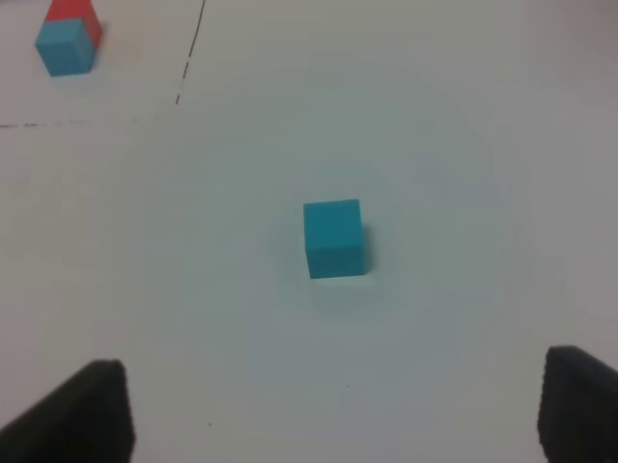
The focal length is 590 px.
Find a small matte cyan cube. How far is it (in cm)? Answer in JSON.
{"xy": [333, 226], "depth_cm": 41.4}
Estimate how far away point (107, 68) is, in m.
0.614
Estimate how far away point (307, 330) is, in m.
0.411
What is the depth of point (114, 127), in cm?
55.6
